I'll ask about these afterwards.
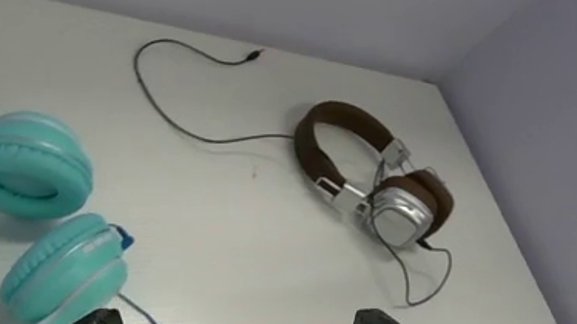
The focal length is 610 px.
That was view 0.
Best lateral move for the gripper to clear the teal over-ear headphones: right.
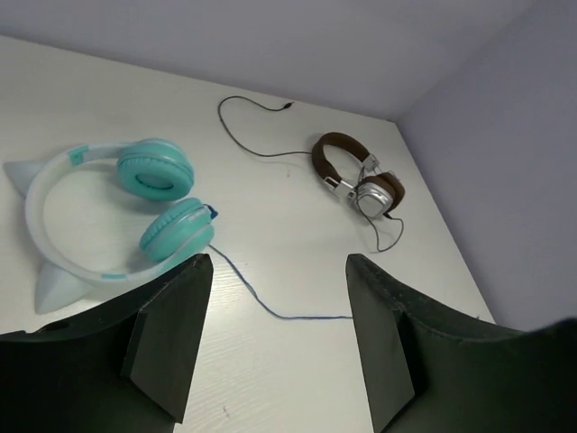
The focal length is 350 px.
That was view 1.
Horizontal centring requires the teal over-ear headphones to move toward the right.
